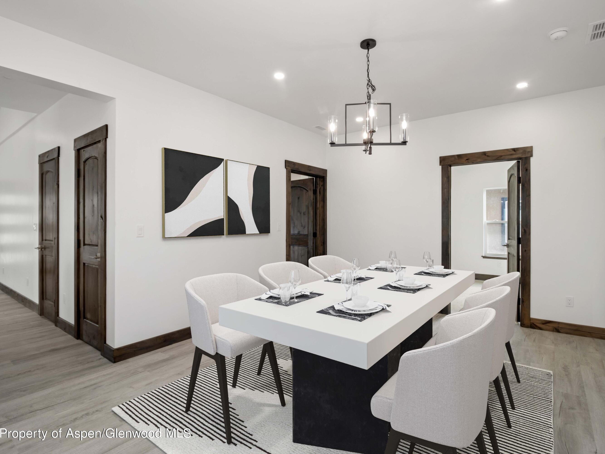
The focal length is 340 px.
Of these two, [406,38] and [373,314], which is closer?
[373,314]

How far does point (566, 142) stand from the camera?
371 cm

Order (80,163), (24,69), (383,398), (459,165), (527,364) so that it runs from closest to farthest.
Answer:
(383,398)
(24,69)
(527,364)
(80,163)
(459,165)

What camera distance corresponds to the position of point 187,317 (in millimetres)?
3472

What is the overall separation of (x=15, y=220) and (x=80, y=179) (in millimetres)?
2878

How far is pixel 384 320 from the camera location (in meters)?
1.49

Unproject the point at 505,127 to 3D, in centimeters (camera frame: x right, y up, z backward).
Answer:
(238, 116, -404)

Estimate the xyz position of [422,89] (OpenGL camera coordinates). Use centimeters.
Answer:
(125, 143, -357)

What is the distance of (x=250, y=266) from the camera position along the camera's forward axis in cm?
416

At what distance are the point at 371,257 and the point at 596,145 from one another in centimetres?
280

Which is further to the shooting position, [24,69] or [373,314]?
[24,69]

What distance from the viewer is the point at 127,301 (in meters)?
2.94

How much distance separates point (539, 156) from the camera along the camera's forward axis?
3.85m

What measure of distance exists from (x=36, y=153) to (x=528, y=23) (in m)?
5.39

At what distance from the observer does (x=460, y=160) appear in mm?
4301

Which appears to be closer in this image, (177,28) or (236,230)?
(177,28)

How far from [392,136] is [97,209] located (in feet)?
12.3

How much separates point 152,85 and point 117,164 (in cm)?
84

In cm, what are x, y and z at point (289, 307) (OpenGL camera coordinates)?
(-6, -41, -171)

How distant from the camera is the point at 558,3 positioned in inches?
85.4

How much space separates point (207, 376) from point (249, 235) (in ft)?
6.12

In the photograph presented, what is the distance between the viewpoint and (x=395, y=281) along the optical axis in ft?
7.73

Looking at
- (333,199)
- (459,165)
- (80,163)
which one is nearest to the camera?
(80,163)
